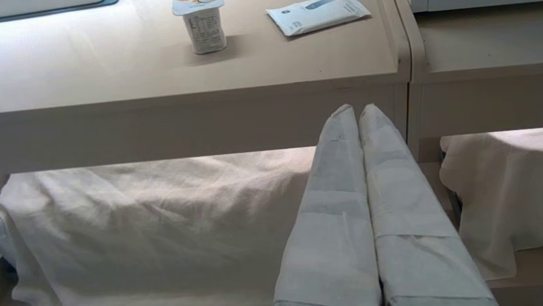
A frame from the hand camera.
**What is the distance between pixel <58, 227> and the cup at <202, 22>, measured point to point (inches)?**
It comes to 23 in.

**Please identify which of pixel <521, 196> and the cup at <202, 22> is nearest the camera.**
The cup at <202, 22> is nearer.

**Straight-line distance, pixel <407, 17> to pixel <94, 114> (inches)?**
Approximately 15 in.

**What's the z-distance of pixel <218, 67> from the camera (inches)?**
21 in or so.

